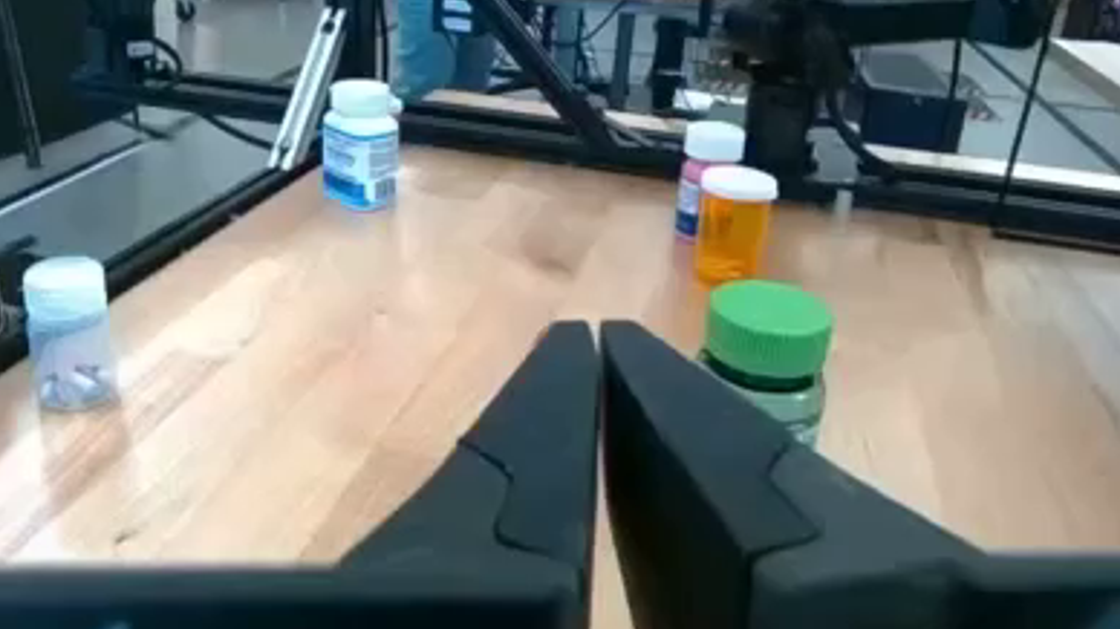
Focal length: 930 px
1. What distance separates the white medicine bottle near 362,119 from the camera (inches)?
approximately 25.3 in
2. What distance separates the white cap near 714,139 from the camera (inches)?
approximately 24.3 in
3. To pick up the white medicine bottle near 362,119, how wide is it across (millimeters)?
approximately 52 mm
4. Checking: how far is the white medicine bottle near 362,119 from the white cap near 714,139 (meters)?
approximately 0.240 m
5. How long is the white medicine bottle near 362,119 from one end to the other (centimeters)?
approximately 9.0 cm
